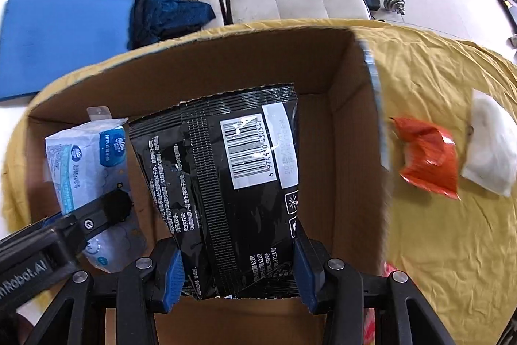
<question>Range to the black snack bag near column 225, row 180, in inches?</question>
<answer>Depth: 3.6 inches.</answer>
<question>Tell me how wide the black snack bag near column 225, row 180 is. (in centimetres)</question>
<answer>It measures about 6.2 centimetres.</answer>
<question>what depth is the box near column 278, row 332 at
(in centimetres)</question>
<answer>Its depth is about 18.5 centimetres.</answer>
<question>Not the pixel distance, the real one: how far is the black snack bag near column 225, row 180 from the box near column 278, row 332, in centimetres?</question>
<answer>Straight line: 20.2 centimetres.</answer>
